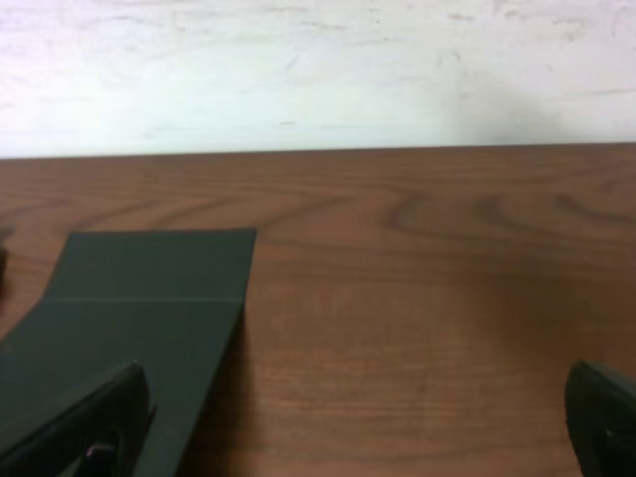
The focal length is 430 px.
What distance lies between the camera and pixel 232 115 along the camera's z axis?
47.1cm

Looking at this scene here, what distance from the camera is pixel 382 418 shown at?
0.326m

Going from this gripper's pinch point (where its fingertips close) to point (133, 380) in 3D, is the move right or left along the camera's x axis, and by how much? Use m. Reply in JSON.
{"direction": "left", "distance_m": 0.045}

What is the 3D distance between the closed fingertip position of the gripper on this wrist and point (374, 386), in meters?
0.261

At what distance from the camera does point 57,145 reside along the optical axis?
20.92 inches

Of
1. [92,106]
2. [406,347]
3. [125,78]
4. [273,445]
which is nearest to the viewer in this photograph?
[273,445]

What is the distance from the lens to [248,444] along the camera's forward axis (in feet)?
1.090

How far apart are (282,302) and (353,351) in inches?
3.06

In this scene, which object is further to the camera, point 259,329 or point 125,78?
point 125,78

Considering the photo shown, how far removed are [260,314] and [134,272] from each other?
0.136 metres

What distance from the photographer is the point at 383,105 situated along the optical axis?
440mm

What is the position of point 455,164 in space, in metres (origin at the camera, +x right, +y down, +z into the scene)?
(0.144, -0.077, 0.439)

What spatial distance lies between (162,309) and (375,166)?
0.823 ft

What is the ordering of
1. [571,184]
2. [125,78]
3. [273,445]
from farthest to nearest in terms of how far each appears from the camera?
[125,78], [571,184], [273,445]

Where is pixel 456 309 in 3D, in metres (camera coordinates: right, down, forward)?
(0.119, 0.061, 0.361)

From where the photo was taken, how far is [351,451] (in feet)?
1.043

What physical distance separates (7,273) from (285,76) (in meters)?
0.340

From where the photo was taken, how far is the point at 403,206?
42.2cm

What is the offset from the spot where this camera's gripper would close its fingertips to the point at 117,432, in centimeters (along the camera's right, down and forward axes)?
(-4.6, 0.3, -0.9)

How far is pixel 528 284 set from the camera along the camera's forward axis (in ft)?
1.186

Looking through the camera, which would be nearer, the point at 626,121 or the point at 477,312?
the point at 477,312

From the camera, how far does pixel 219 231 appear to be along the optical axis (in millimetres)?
439

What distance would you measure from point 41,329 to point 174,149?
0.236 m

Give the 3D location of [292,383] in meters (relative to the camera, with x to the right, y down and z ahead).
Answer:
(-0.020, 0.117, 0.351)

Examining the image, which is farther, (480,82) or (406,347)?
(480,82)

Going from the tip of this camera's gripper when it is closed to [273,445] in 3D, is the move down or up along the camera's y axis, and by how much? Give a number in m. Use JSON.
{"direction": "down", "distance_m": 0.123}

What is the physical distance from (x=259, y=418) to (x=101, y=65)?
14.62 inches
